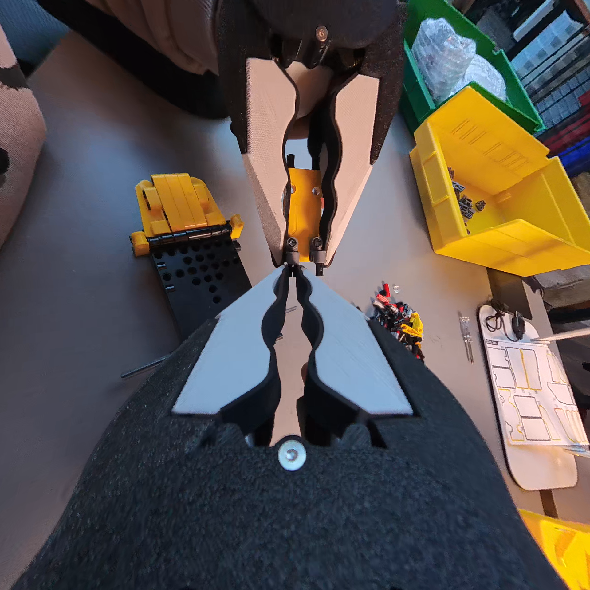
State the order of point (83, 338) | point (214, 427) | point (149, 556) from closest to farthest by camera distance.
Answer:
point (149, 556), point (214, 427), point (83, 338)

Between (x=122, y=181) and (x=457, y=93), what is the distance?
42.8 cm

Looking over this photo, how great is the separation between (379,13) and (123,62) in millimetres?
222

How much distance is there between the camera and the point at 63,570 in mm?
38

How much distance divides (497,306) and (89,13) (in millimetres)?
570

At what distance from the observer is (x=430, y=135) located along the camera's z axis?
0.359 meters

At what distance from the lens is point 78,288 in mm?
157

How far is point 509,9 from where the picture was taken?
3.908 meters

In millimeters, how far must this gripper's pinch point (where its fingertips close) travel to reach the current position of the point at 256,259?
80

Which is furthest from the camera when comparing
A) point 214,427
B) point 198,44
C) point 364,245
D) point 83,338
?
point 364,245

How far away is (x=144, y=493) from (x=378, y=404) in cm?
5.4

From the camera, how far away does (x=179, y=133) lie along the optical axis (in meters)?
0.226

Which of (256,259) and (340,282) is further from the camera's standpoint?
(340,282)

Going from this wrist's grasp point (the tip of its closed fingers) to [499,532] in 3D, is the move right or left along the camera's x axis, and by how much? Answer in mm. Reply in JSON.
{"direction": "right", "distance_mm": 37}

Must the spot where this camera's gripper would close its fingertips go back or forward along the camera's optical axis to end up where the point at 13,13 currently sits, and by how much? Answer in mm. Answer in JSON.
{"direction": "forward", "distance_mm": 42}

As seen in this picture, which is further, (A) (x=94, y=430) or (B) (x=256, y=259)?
(B) (x=256, y=259)

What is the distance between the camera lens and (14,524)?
4.62 inches

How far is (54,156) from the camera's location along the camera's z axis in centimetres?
17.4

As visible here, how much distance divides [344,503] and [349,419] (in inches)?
0.89

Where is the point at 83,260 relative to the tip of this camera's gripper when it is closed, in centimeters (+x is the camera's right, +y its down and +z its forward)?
(-13.9, -0.8, 1.0)

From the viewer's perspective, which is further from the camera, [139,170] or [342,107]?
[139,170]

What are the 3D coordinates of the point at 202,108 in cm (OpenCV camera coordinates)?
(-8.8, -17.8, 23.6)

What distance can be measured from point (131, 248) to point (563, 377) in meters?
0.565

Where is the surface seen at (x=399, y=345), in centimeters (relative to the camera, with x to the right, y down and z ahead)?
(3.5, 1.7, 8.4)

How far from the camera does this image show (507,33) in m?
4.017

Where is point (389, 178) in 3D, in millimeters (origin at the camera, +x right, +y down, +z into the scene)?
(140, -172, 365)

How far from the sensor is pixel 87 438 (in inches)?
5.43
